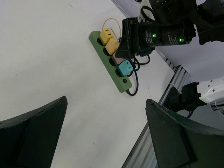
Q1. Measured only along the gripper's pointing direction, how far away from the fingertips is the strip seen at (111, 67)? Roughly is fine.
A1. Still 11 inches.

